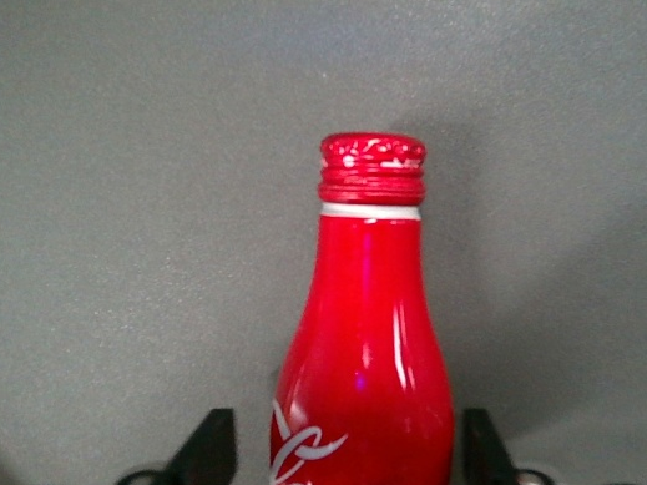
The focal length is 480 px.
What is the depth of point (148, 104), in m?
0.154
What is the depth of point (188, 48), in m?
0.151
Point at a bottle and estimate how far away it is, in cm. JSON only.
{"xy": [363, 409], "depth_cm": 11.4}
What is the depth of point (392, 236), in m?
0.120
